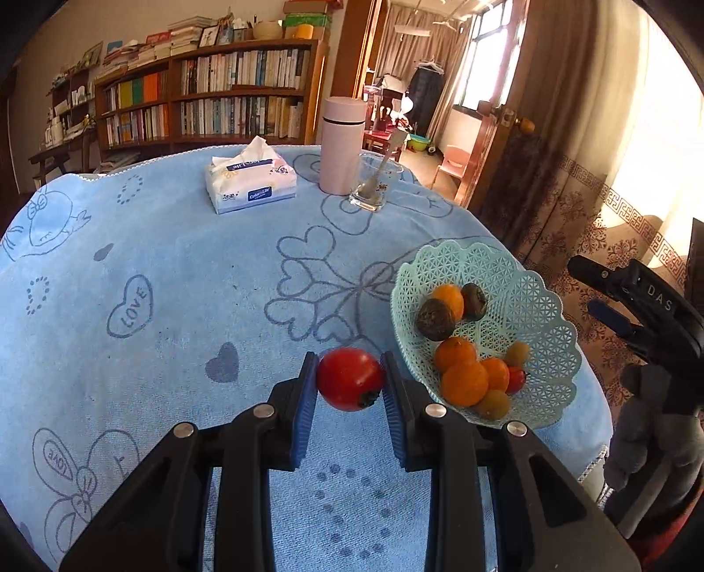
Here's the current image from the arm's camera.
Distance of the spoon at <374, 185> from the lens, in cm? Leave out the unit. 39.8
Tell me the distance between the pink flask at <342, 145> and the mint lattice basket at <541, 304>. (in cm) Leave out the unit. 34.7
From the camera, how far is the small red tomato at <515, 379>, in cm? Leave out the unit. 21.1
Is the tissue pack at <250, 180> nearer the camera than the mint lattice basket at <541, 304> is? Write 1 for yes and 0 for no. 0
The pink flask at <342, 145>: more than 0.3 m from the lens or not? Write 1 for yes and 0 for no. 1
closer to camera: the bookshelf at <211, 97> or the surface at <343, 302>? surface at <343, 302>
